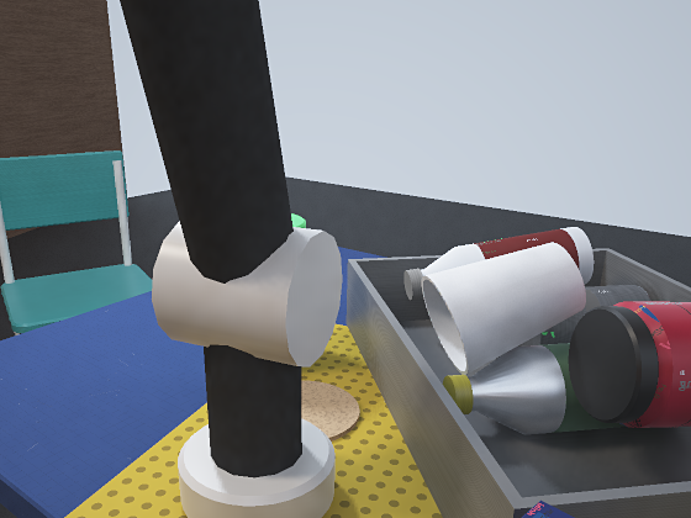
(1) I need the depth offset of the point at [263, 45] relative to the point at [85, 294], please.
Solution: -158.4 centimetres.
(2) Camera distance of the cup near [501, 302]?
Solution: 45.1 centimetres.
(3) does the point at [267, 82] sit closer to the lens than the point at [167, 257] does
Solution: Yes.
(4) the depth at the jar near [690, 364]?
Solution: 38.3 centimetres.
